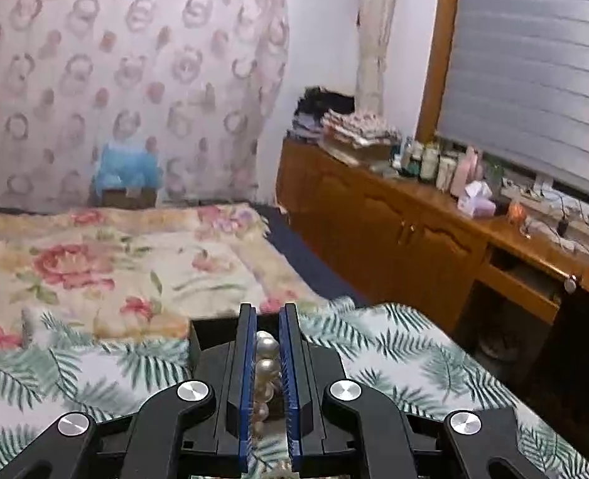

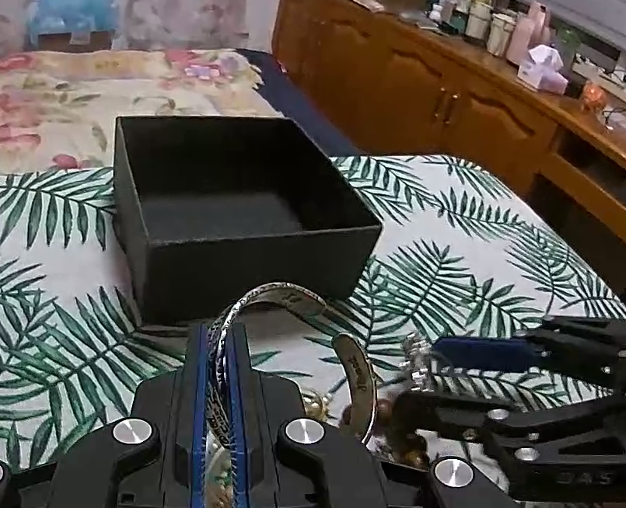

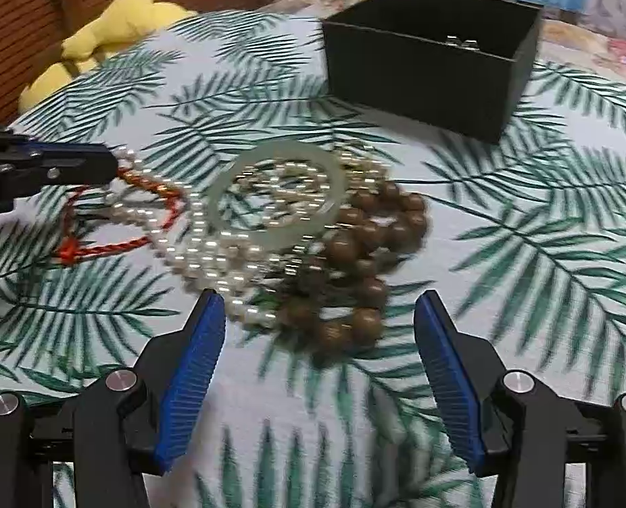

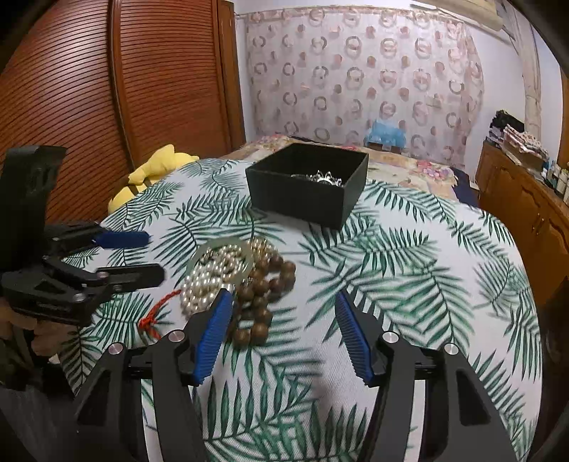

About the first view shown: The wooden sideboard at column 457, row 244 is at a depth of 1.44 metres.
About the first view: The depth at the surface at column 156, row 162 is 2.10 metres.
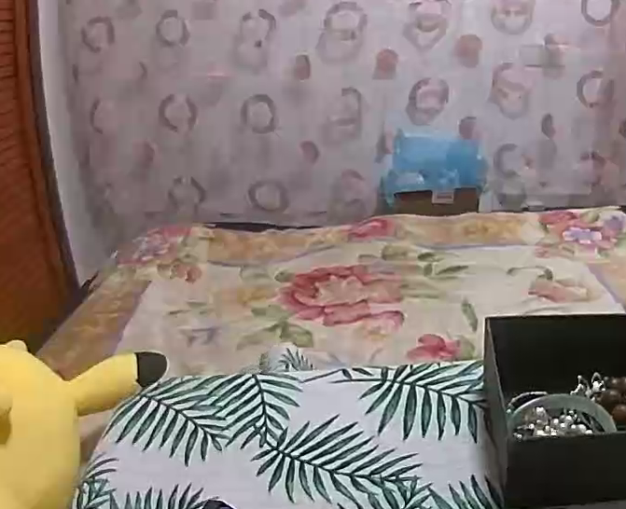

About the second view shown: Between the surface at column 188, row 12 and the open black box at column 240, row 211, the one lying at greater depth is the surface at column 188, row 12.
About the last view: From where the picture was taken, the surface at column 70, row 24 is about 2.04 metres away.
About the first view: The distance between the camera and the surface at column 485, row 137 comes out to 1.77 metres.
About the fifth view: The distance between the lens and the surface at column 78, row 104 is 2.15 metres.
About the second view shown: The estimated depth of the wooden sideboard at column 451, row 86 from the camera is 1.45 metres.
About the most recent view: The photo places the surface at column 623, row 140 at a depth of 2.00 metres.
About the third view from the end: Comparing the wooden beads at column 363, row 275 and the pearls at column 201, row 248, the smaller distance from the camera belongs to the wooden beads.
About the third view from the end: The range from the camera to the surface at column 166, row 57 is 0.37 metres.
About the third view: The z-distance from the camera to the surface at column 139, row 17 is 0.62 metres.
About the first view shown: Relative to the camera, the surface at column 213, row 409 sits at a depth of 0.08 metres.
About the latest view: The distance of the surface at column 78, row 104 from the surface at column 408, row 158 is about 1.36 metres.
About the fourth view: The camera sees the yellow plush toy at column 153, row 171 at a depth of 0.65 metres.
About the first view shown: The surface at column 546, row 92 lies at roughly 1.43 metres from the camera.
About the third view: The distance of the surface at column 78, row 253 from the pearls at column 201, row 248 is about 0.07 metres.
